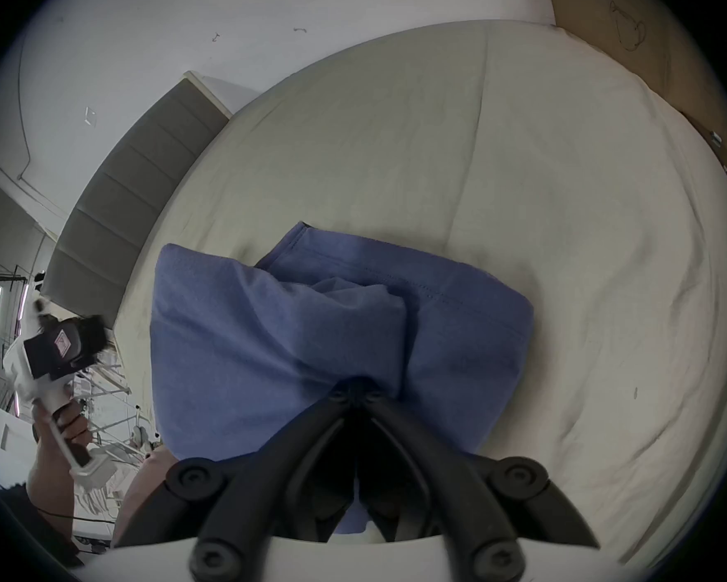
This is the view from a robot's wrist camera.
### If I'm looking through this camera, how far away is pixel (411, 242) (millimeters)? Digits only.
137

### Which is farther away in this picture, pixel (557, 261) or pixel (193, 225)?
pixel (193, 225)

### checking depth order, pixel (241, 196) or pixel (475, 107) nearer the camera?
pixel (475, 107)

